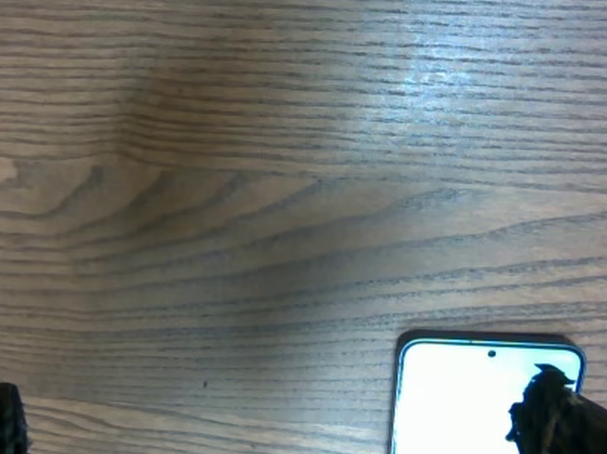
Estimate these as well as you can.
- Quick one: lateral offset from the jaws to the phone? Use millimetres.
- Estimate: 91 millimeters to the right.
- How much further along its pointing direction must the tool tip go to reach the level of the phone? Use millimetres.
- That'd be 94 millimeters.
